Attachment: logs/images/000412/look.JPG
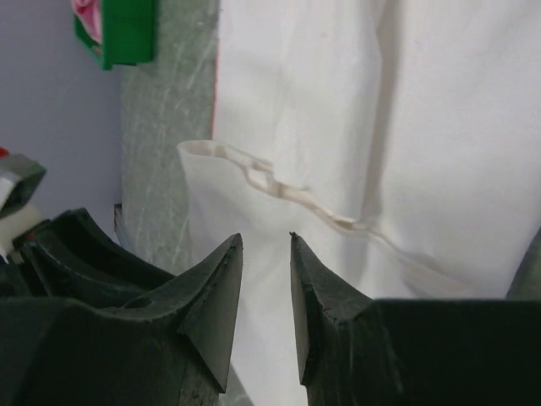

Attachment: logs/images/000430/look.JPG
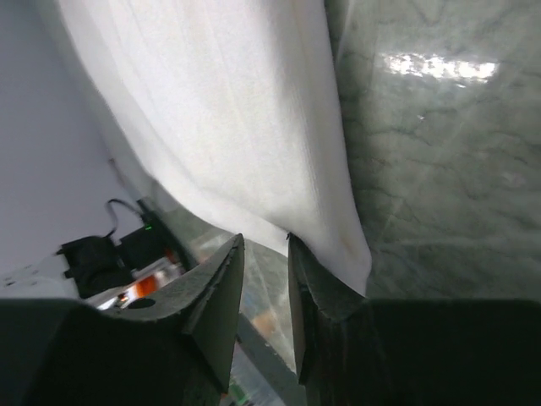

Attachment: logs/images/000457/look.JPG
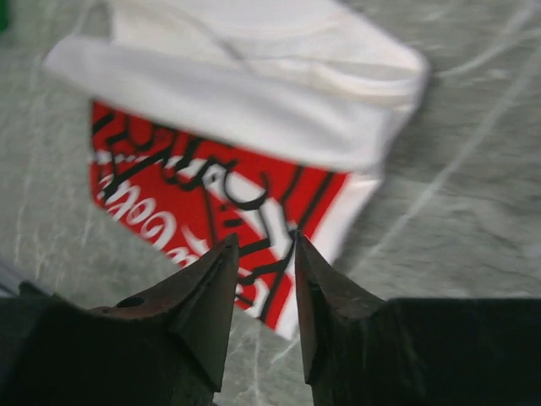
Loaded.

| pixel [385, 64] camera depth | 207 mm |
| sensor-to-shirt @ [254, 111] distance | 202 mm |
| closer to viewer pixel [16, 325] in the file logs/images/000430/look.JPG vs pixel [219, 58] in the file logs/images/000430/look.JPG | pixel [16, 325] in the file logs/images/000430/look.JPG |
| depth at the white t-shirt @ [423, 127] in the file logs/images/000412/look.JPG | 151 mm |
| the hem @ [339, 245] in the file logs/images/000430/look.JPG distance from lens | 112 mm |
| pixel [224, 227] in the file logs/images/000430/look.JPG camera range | 195 mm |
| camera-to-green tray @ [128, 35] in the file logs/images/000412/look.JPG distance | 406 mm |
